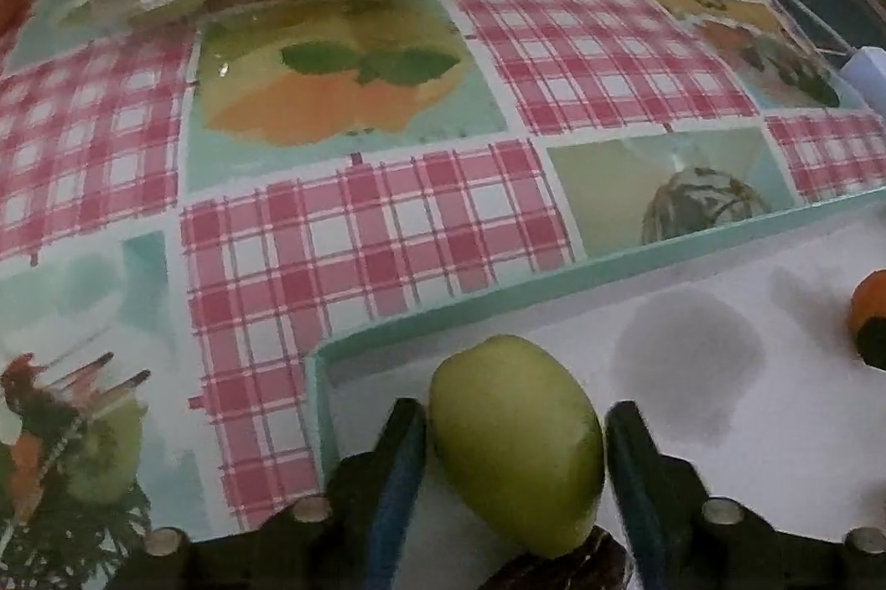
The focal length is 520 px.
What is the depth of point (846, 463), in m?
0.16
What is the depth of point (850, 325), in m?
0.18
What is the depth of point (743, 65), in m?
0.24
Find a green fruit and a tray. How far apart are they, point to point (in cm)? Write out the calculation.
Green fruit: at (517, 438), depth ≈ 10.3 cm
Tray: at (722, 328), depth ≈ 16.9 cm
Difference across the image ≈ 7.4 cm
Depth difference = 16.9 - 10.3 = 6.6 cm
Total distance = √(difference across the image² + depth difference²) = √(7.4² + 6.6²) = 9.9 cm
